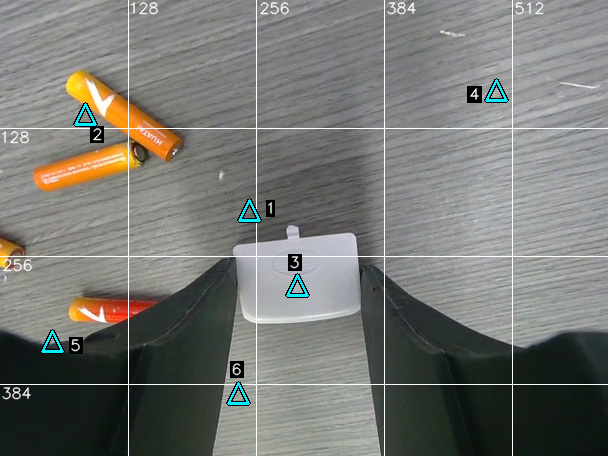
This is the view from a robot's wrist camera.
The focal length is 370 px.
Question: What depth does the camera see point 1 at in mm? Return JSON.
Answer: {"answer_mm": 147}

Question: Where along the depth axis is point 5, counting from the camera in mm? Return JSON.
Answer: {"answer_mm": 174}

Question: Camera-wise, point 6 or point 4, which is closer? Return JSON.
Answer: {"answer": "point 4"}

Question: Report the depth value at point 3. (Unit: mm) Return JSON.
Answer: {"answer_mm": 145}

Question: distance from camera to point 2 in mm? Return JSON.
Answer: {"answer_mm": 142}

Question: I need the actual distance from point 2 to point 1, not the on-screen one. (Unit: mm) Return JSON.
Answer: {"answer_mm": 72}

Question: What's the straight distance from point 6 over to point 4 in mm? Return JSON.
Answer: {"answer_mm": 165}

